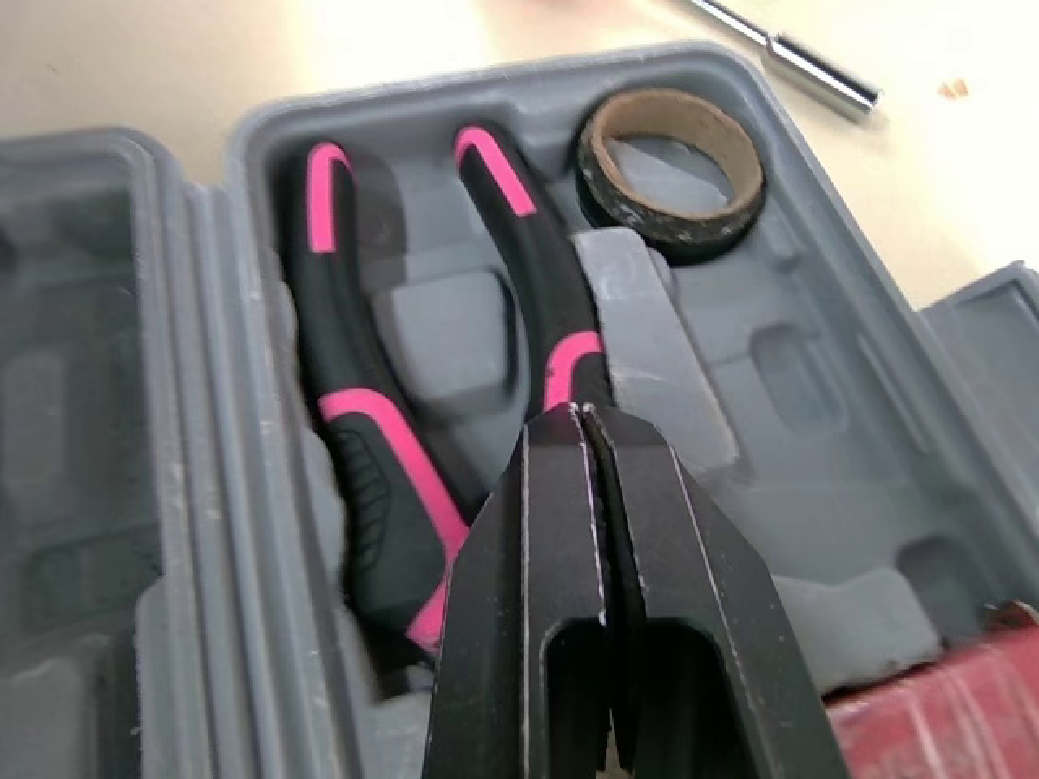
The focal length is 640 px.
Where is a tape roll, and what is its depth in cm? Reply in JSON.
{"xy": [676, 114], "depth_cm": 14.4}
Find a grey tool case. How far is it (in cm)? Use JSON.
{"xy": [182, 640], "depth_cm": 8.5}
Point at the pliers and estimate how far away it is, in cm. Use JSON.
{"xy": [409, 526], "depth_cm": 9.6}
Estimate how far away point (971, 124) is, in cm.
17.3
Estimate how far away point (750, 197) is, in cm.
13.5
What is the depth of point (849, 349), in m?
0.126
